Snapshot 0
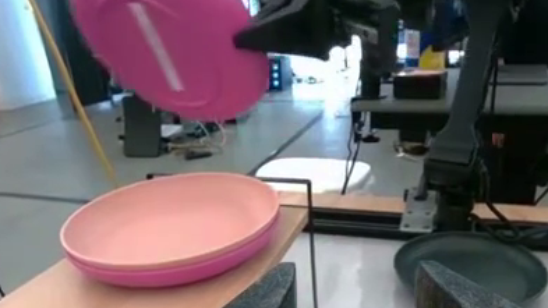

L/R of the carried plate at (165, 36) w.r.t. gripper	left
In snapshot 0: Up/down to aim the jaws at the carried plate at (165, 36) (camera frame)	up
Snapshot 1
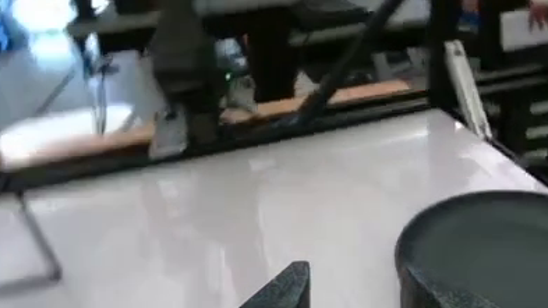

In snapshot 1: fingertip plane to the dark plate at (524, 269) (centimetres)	25.1
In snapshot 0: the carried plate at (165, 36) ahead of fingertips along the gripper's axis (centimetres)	30.2
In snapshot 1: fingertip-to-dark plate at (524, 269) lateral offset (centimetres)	16.8 to the right
